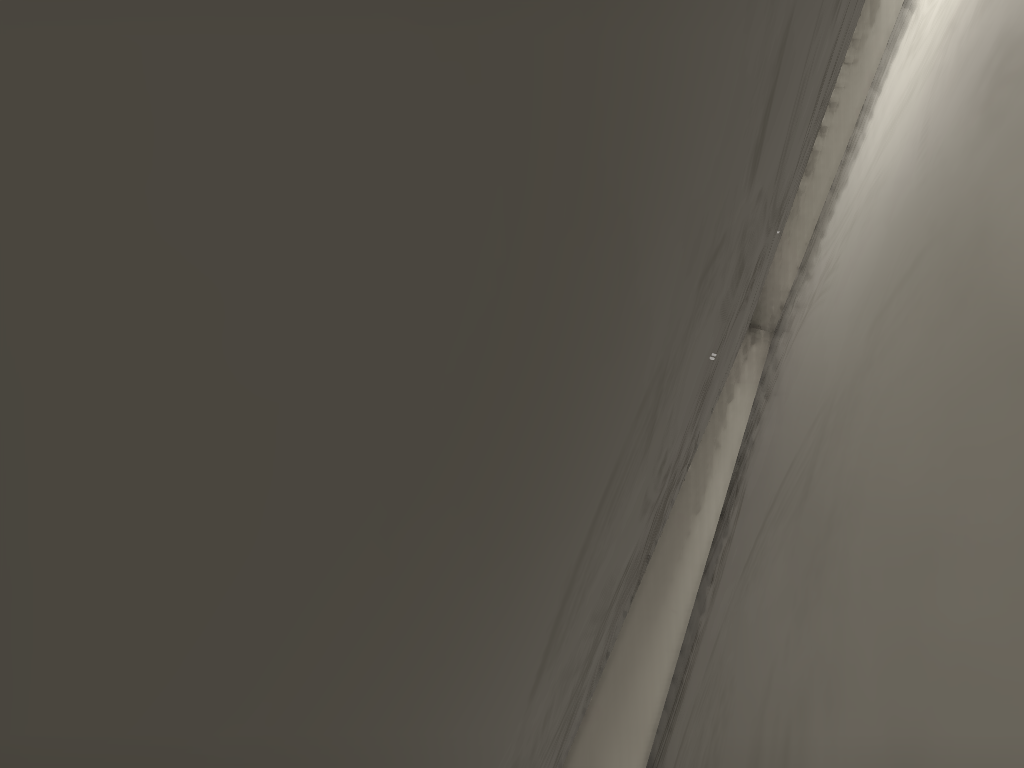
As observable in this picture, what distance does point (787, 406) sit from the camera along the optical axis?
857mm

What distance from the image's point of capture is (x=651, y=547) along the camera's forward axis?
1278mm

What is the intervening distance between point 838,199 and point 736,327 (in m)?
0.625

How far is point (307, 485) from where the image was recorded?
0.086 metres

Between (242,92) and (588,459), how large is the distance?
25.1 centimetres

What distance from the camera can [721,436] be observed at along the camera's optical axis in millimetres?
2034

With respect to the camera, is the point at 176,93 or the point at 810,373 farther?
the point at 810,373

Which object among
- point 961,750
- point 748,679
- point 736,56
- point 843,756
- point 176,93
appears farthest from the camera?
point 748,679

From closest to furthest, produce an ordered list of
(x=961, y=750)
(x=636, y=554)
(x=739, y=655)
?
(x=961, y=750) < (x=739, y=655) < (x=636, y=554)

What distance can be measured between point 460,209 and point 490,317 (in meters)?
0.033

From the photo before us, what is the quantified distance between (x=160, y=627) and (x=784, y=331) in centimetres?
217.4

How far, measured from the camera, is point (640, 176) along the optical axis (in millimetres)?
194

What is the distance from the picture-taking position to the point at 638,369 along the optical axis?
1.055 ft

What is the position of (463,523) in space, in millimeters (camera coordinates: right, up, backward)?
(-17, -48, -152)

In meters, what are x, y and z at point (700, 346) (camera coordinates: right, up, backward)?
(0.280, 0.056, -0.652)

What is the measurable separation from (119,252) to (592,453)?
25.8cm

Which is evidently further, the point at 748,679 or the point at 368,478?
the point at 748,679

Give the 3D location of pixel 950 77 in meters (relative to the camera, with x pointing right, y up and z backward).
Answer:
(0.499, 0.348, -0.499)

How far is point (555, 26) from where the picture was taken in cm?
10.7

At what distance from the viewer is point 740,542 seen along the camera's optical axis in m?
0.808

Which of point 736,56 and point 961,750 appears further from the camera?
point 736,56

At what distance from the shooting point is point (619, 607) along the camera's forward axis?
36.79 inches

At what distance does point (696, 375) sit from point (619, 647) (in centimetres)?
87.5
